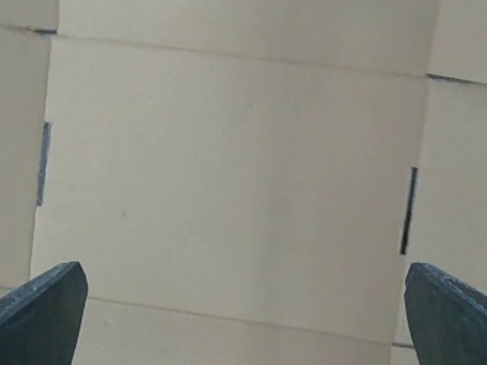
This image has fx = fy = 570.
Q: gap between jaw tips and the sheet seen at (224, 165), in cm?
A: 24.2 centimetres.
